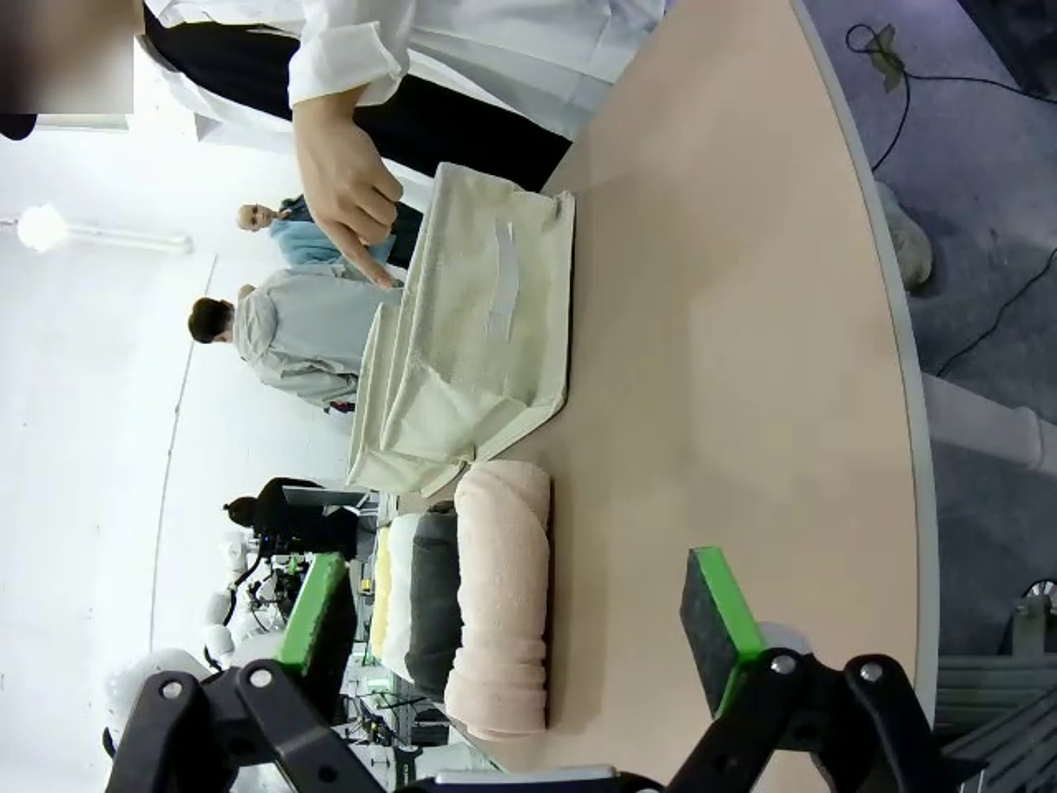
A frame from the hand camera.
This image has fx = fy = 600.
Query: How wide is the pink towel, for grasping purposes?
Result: 6.6 cm
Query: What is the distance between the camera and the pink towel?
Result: 42.7 cm
